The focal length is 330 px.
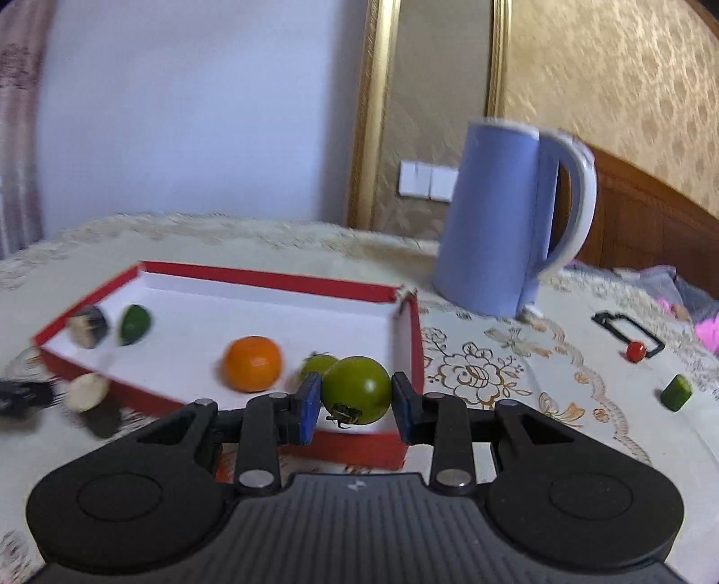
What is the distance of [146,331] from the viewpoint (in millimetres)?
264

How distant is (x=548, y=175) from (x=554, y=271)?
11.0 centimetres

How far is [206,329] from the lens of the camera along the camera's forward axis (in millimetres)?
292

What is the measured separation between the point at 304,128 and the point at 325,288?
0.711m

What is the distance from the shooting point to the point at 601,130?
33.32 inches

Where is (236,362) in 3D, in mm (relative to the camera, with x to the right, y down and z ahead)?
(-82, 44, 220)

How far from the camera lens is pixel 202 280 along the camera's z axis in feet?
1.121

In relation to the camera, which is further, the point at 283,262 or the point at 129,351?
the point at 283,262

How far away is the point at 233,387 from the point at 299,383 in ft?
0.164

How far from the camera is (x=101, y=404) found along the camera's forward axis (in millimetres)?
157

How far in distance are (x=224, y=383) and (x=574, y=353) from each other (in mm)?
353

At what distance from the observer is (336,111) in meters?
0.843

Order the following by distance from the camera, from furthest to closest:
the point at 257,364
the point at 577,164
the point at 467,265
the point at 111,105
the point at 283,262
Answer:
the point at 111,105 > the point at 283,262 > the point at 467,265 > the point at 577,164 > the point at 257,364

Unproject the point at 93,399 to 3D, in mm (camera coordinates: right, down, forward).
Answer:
(-162, 62, 155)

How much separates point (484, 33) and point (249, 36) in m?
0.677

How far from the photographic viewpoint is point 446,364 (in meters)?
0.286

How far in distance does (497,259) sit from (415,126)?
0.600m

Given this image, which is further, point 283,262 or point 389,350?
point 283,262

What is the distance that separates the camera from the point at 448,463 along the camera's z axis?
0.062m

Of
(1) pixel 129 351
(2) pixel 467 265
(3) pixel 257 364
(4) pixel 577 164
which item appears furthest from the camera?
(2) pixel 467 265

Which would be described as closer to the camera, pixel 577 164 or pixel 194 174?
pixel 577 164

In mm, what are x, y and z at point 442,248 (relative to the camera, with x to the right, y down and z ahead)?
(113, -65, 422)

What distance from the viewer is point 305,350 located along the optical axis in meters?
0.283
